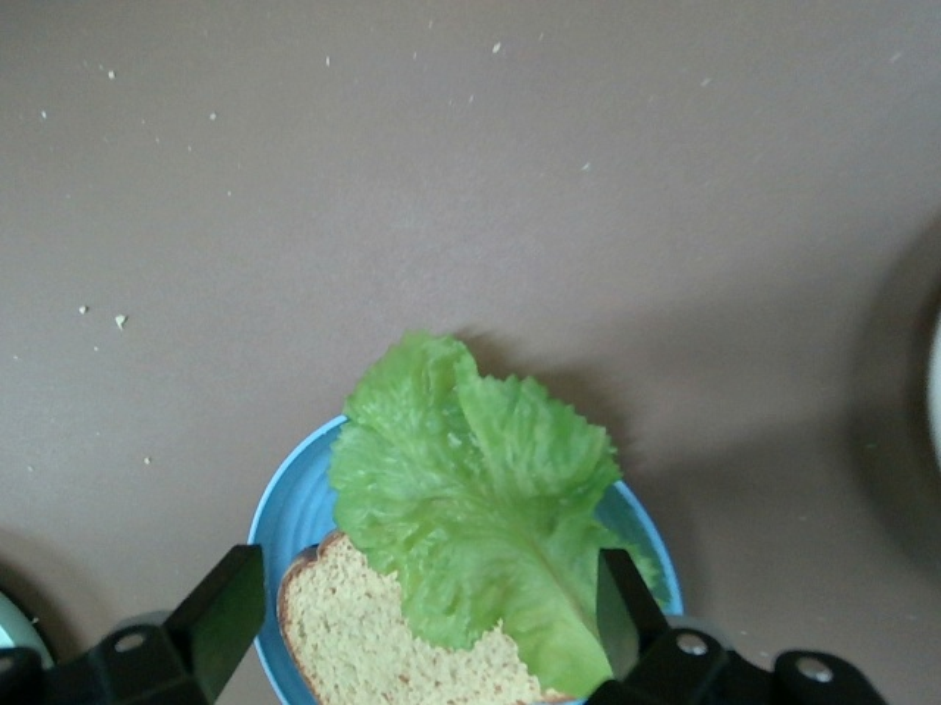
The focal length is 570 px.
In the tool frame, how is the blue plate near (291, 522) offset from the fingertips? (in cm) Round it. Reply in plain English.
Using the gripper's own axes, the move from the fingertips to the blue plate near (291, 522) is 7 centimeters left, 3 centimeters down and 10 centimeters forward.

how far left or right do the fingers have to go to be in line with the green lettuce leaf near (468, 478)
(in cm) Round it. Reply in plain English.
The side-to-side move that centers the gripper on the green lettuce leaf near (468, 478) is 1 centimeter right.

